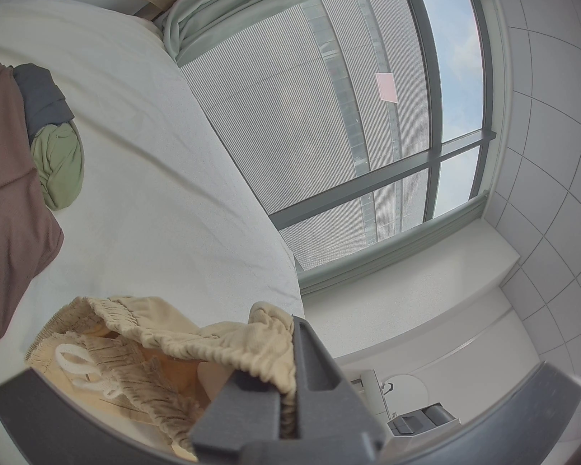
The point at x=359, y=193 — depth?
around 143.6 centimetres
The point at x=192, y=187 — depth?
around 53.6 centimetres
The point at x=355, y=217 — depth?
around 164.0 centimetres
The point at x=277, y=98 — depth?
around 98.1 centimetres
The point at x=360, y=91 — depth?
around 100.5 centimetres
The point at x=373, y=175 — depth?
around 144.4 centimetres
